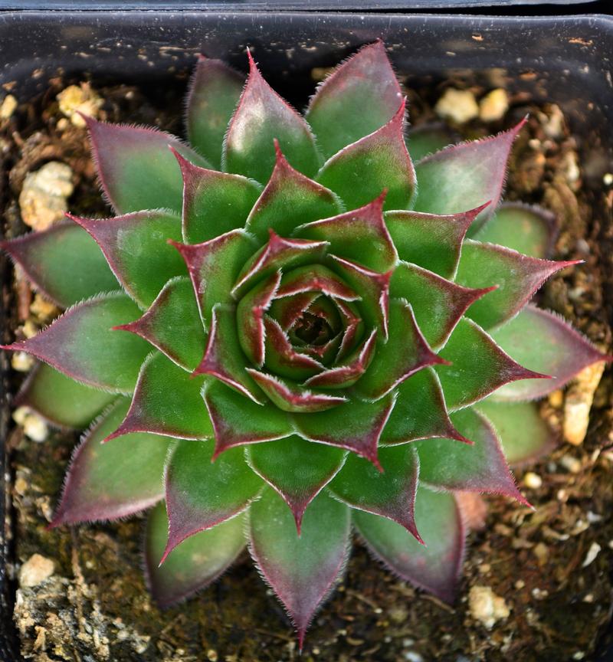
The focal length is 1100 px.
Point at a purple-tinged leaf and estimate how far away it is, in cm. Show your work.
Location: (301, 552)
Endpoints: (272, 489), (301, 649)
Apparent span = √((301 − 272)² + (649 − 489)²) = 163 px
Real span ≈ 1.8 cm
Depth = focal length × real span / apparent span = 1100 × 1.8 / 163 = 12.1 cm
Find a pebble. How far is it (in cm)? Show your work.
Location: (581, 403)
Endpoints: (568, 443), (592, 363)
Apparent span = √((592 − 568)² + (443 − 363)²) = 84 px
Real span ≈ 1.0 cm
Depth = focal length × real span / apparent span = 1100 × 1.0 / 84 = 13.1 cm
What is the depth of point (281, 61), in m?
0.132
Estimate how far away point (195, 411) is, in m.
0.113
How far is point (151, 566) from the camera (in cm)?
12.6
